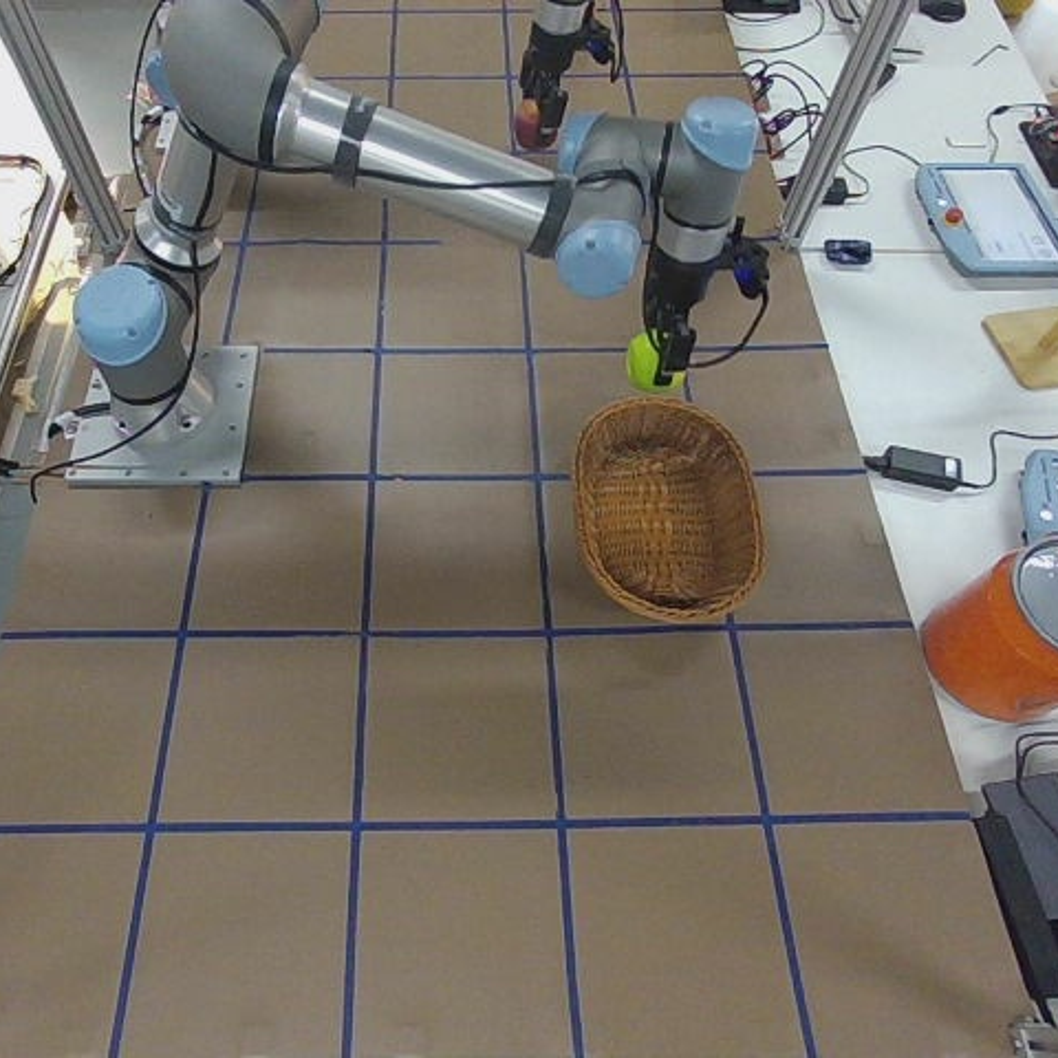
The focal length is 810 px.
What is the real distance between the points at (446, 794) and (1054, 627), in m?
0.723
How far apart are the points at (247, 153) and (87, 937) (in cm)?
83.9
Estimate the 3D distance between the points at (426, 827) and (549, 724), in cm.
19.4
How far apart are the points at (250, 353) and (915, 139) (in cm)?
143.8
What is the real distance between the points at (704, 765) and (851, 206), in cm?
117.8
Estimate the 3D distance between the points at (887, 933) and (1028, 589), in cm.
42.4
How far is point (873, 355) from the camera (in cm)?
139.0
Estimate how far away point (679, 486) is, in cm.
115.4
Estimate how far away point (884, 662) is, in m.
1.035
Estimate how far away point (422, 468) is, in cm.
119.1
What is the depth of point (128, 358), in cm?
103.9
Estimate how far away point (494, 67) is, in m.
1.679
